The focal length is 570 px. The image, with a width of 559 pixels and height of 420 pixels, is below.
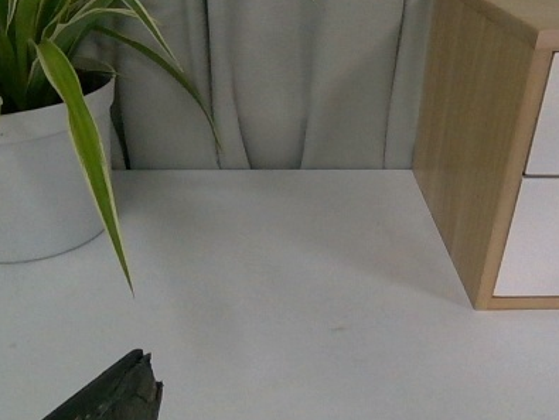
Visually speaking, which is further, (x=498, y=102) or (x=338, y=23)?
(x=338, y=23)

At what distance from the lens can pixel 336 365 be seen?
378 millimetres

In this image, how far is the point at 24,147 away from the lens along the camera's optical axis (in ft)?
1.437

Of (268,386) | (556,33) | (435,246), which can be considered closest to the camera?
(556,33)

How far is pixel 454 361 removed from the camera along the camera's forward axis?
0.379 meters

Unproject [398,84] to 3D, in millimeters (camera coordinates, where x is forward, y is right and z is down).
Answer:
(594, 125, -131)

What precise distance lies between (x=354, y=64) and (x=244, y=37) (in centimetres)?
11.2

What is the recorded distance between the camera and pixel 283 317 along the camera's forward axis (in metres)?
0.427

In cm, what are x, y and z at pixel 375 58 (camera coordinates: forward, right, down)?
(58.0, 9.8, -15.2)

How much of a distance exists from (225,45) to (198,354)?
31.5 centimetres

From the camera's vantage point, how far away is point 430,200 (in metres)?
0.565

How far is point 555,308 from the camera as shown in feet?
1.389

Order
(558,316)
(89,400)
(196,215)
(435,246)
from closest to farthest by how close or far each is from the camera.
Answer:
(89,400), (558,316), (435,246), (196,215)

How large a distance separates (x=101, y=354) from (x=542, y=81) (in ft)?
1.108

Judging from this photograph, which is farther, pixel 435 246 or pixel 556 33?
pixel 435 246

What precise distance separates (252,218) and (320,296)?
0.477 ft

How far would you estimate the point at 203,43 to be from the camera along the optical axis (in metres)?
0.574

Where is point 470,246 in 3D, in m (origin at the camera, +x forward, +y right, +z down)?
(0.438, 0.152, 0.029)

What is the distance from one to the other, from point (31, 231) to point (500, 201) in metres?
0.369

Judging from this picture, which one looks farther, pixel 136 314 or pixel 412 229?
pixel 412 229

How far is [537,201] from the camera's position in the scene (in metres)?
0.373

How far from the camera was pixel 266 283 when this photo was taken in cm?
46.6

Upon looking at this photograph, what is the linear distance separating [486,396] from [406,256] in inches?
6.78
